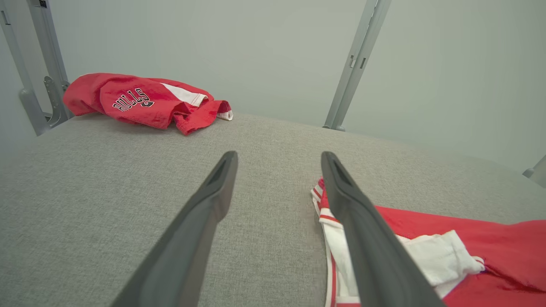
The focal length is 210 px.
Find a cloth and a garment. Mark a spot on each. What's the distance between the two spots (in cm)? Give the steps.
Cloth: pixel (440, 256), depth ≈ 21.5 cm
Garment: pixel (146, 101), depth ≈ 33.7 cm
Gap across the image ≈ 42.8 cm
Depth gap = 33.7 − 21.5 = 12.2 cm
Straight-line distance = √(gap across the image² + depth gap²) = √(42.8² + 12.2²) = 44.5 cm
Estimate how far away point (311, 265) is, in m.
0.202
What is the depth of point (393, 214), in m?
0.268
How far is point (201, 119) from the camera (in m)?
0.376
